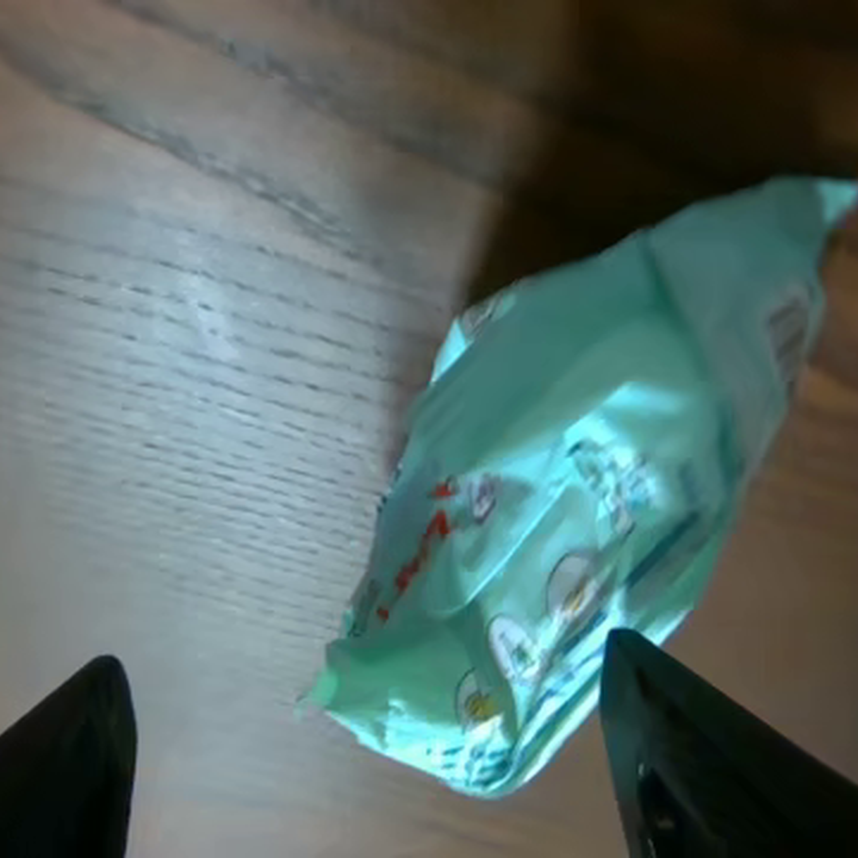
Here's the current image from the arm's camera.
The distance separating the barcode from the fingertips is 82 mm.
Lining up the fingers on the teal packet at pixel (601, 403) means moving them 36 mm right and 29 mm up.
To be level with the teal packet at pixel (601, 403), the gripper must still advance 28 mm.
